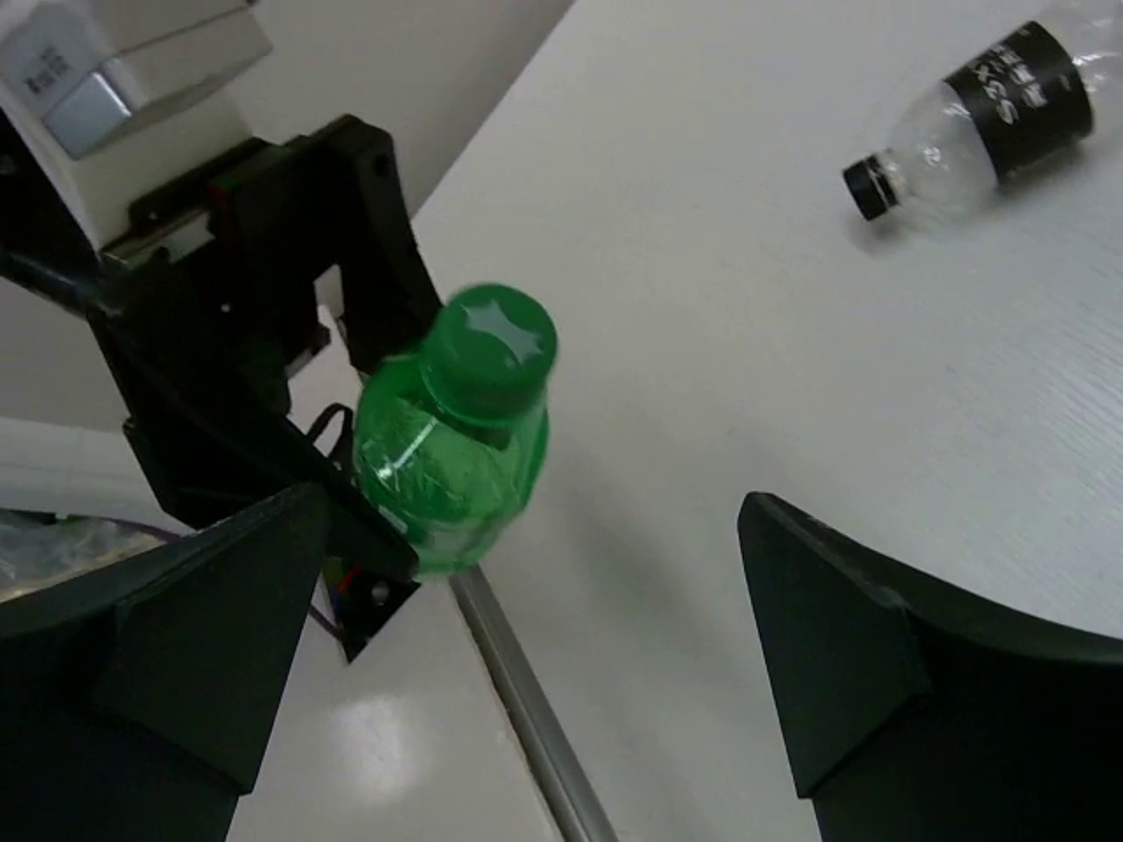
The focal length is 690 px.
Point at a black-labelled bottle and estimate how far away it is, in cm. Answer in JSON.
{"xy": [1043, 88], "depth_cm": 31.0}
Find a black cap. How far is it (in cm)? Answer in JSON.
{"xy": [867, 183], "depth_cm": 36.3}
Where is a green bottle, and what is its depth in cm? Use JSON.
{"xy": [450, 420], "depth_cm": 19.0}
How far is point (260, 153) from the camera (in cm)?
21.6
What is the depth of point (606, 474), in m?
0.47
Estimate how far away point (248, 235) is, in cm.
21.4
